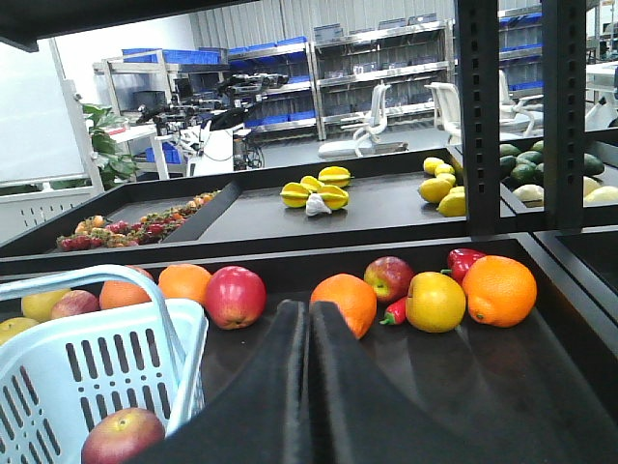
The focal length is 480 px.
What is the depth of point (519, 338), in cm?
63.0
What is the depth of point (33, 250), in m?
1.237
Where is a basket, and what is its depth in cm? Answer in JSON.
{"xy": [75, 369], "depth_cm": 50.4}
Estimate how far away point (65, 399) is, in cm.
50.1
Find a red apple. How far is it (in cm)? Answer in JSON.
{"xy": [235, 290], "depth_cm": 71.4}
